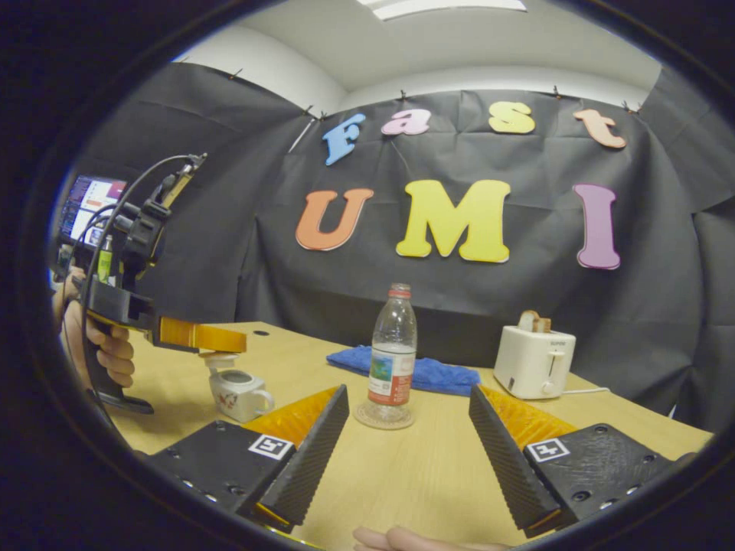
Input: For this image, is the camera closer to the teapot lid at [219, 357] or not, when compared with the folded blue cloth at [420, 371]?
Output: Yes.
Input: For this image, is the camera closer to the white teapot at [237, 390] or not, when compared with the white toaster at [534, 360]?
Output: Yes.
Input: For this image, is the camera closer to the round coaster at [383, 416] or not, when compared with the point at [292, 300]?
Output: Yes.
